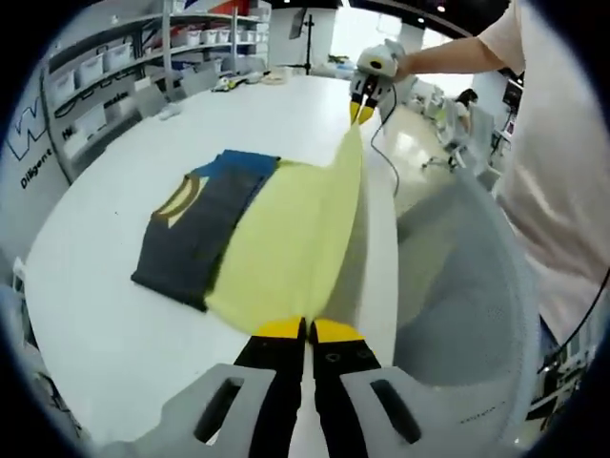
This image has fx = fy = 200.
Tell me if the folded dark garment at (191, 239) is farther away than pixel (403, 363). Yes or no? Yes.
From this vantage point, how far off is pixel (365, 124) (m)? Around 0.672 m.
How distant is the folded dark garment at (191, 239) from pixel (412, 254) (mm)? Around 364 mm.
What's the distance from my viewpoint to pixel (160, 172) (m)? Around 0.407 m.
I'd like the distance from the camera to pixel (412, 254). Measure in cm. Around 30.4 cm.
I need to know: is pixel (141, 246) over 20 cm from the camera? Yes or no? Yes.
